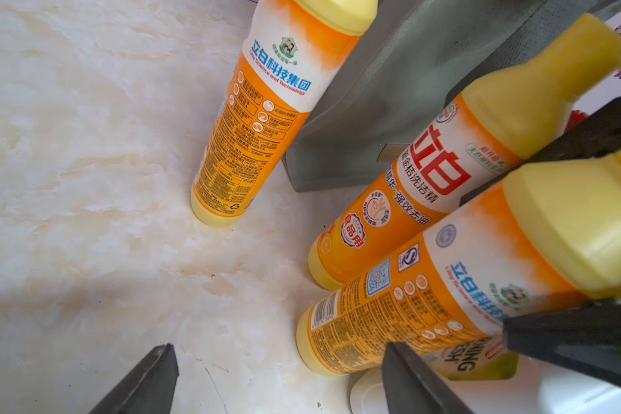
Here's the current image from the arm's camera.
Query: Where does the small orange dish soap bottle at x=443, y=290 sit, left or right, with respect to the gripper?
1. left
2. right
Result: 2
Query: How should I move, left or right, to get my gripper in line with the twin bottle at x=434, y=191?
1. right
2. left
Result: 1
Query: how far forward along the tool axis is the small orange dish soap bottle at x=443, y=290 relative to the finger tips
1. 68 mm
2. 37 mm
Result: 2
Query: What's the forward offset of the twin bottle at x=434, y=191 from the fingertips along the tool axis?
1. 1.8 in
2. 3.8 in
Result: 2
